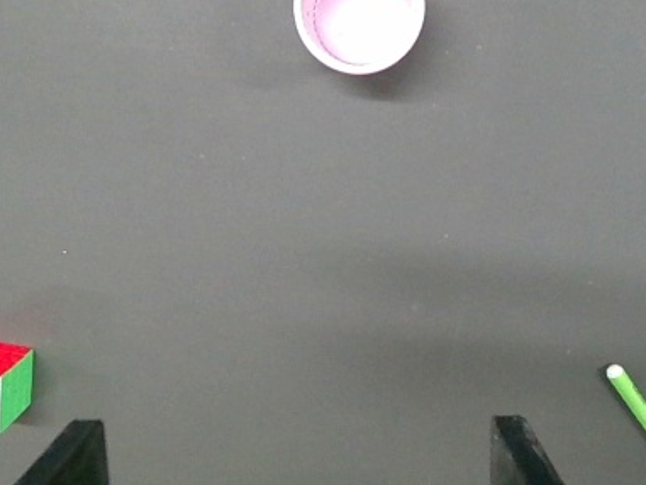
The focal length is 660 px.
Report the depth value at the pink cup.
21.1 inches
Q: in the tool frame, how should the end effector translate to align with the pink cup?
right 0.9 inches, up 7.9 inches
